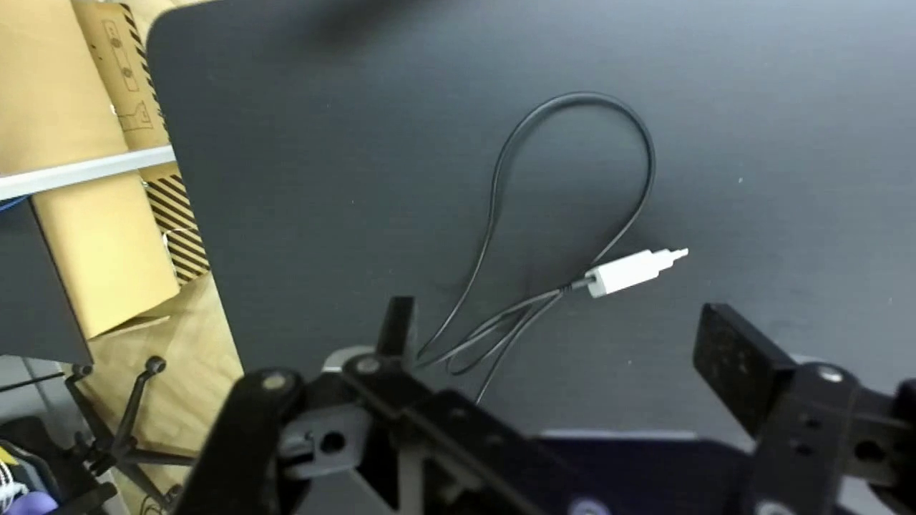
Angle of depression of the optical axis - 62°
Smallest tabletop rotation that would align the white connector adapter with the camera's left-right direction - 30°
